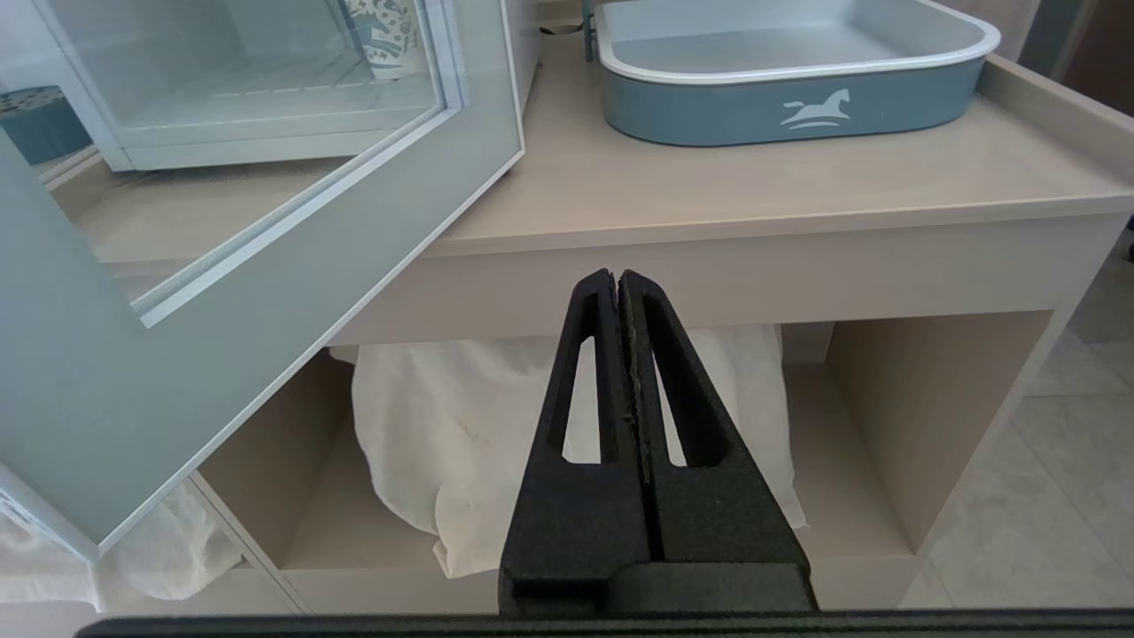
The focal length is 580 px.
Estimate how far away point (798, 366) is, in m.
0.932
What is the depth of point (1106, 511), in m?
1.122
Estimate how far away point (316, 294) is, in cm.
29.2
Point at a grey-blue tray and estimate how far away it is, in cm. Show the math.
Position in the image: (788, 71)
Edges: (601, 73), (981, 73)
Span in pixels = 981 - 601 = 380 px
True span: about 31.4 cm
Distance = focal length * true span / span in pixels = 580 * 31.4 / 380 = 47.9 cm
